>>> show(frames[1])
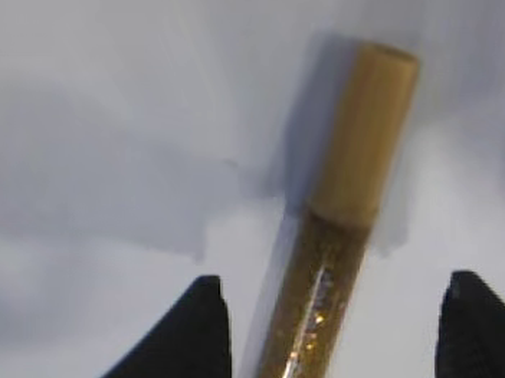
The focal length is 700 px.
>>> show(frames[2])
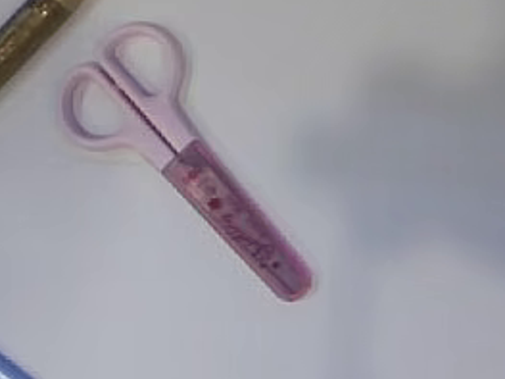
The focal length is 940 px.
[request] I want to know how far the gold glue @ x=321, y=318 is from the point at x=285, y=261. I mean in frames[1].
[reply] approx. 15 millimetres
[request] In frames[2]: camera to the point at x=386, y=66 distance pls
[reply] approx. 338 millimetres
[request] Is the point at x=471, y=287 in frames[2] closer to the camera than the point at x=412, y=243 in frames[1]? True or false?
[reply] false
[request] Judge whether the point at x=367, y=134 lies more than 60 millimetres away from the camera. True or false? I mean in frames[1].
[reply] true
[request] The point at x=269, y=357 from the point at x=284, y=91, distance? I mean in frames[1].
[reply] approx. 56 millimetres
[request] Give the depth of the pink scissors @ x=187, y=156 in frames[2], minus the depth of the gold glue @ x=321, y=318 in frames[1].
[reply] 207 millimetres
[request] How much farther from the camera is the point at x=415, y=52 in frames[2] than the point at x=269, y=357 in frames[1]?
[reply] 183 millimetres
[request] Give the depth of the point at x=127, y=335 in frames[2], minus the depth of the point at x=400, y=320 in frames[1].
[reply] 196 millimetres
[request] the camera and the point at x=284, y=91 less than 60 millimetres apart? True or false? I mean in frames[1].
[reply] false
